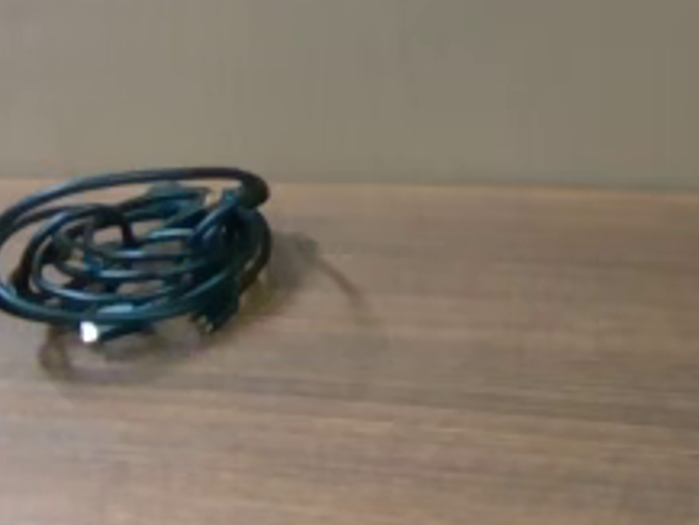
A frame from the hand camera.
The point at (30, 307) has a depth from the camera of 52.0cm.
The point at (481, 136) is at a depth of 63.4cm.
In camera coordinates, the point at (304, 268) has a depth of 57.3cm.
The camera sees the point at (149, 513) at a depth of 40.9cm.
